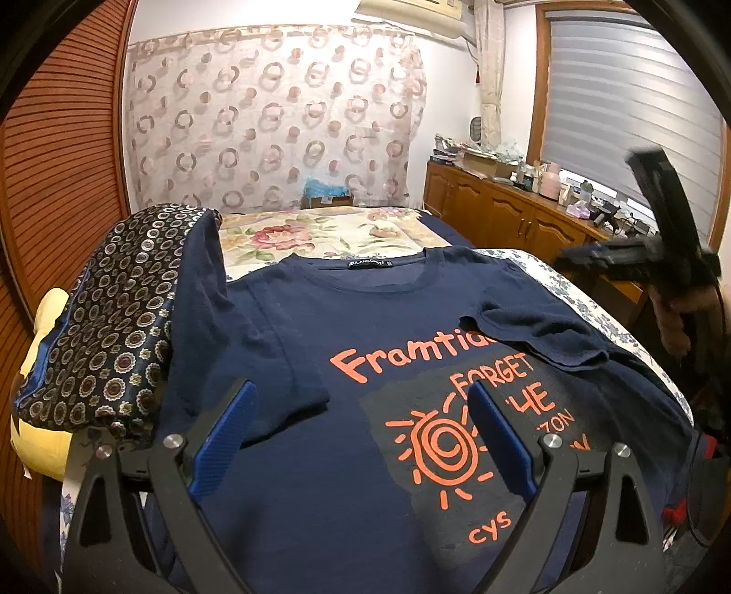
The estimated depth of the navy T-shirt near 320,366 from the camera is 22 centimeters.
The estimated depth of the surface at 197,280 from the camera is 20 centimeters.
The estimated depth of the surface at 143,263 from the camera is 21 centimeters.
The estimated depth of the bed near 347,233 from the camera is 122 centimeters.
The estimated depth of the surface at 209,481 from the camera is 6 centimeters.
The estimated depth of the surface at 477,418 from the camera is 10 centimeters.
